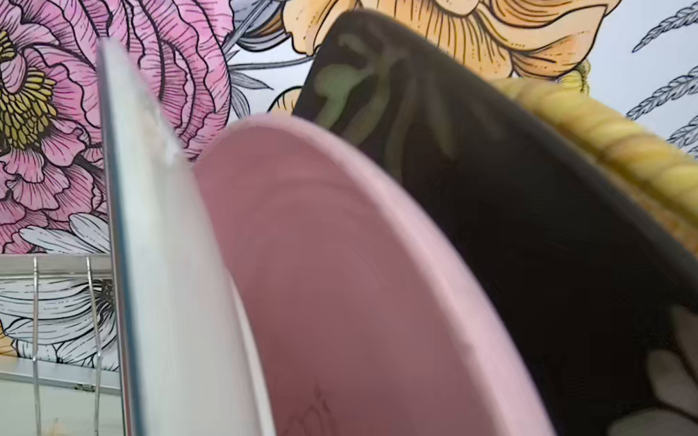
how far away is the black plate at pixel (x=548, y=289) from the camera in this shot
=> 105 mm
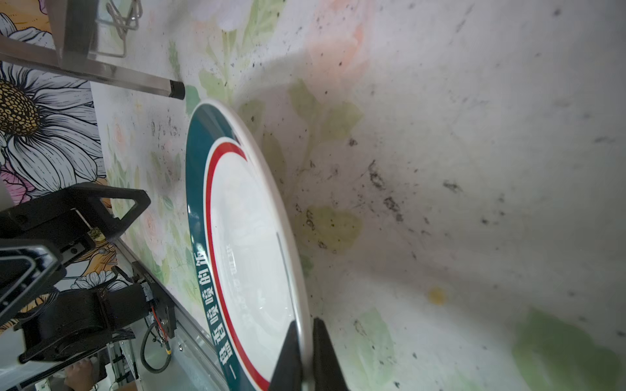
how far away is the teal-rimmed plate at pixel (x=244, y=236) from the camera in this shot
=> 167 mm
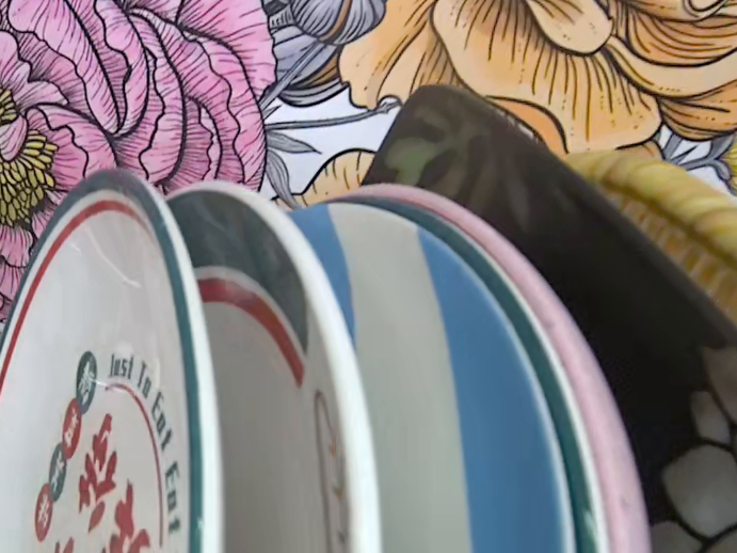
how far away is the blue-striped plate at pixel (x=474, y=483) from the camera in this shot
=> 147 mm
